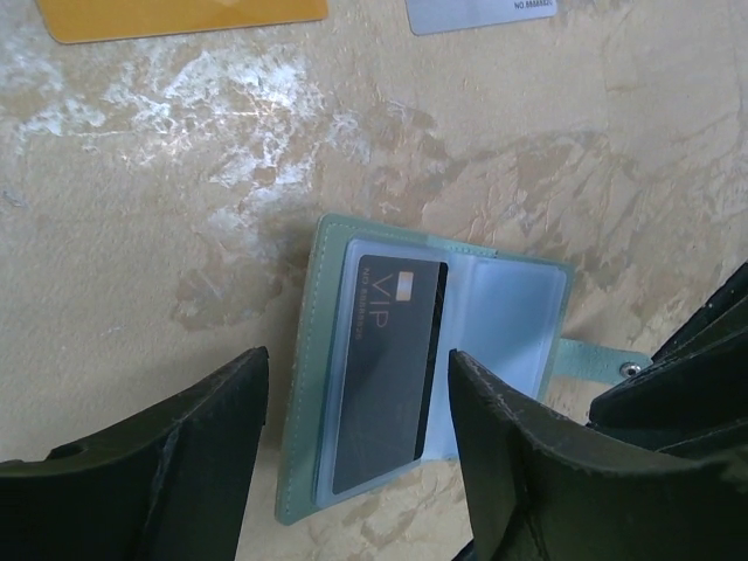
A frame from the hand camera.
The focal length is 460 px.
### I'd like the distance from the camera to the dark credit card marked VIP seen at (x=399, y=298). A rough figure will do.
Roughly 17 centimeters.

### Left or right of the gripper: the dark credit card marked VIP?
Right for the dark credit card marked VIP.

